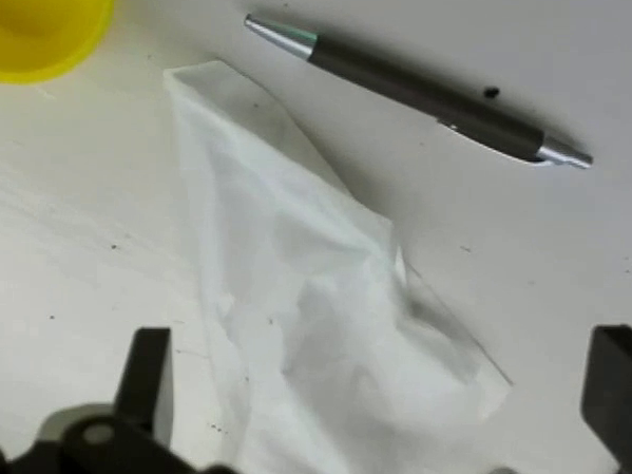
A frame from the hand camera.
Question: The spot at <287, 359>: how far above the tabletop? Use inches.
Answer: 0.0

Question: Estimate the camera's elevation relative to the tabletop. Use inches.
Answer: 10.9

